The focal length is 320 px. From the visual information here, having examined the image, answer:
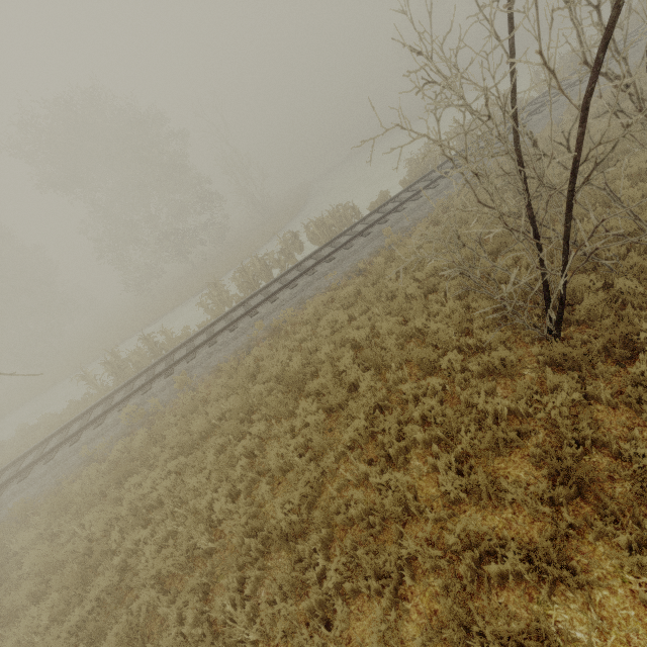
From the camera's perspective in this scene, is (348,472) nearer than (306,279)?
Yes

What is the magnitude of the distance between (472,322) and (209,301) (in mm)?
19351

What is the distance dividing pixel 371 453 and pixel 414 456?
837 mm

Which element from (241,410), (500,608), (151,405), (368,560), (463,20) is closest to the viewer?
(500,608)

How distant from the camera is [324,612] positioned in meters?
4.33

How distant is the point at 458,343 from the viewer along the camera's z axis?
677 cm

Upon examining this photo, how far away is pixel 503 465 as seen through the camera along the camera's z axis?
4.71 m

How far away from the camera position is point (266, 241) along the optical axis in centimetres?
2952

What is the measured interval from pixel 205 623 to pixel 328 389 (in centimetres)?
424

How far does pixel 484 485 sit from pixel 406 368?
2.77 metres

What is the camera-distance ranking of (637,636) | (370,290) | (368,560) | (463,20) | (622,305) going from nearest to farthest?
(637,636), (368,560), (622,305), (370,290), (463,20)

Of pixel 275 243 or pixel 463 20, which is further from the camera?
pixel 463 20

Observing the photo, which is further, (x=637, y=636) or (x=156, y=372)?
(x=156, y=372)

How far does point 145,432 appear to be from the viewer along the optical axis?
10711 mm

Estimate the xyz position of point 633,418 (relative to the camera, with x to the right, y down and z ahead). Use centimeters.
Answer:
(417, 127, 435)

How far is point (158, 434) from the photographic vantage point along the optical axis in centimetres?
984

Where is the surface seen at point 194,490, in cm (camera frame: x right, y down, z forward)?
(-289, 376, 727)

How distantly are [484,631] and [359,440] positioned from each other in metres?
3.12

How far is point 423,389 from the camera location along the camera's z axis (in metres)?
6.29

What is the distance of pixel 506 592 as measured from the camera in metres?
3.65

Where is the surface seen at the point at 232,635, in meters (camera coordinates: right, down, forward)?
(-1.24, 4.24, 4.40)

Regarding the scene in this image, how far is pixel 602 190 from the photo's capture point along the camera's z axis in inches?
202
